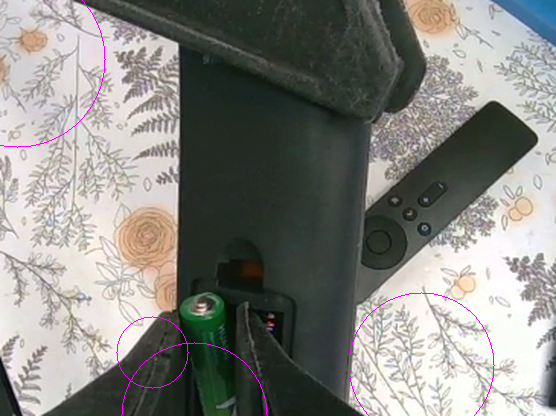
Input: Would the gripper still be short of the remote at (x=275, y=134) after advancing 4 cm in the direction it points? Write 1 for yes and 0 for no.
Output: 0
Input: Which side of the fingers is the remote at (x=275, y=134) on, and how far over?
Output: right 1.5 cm
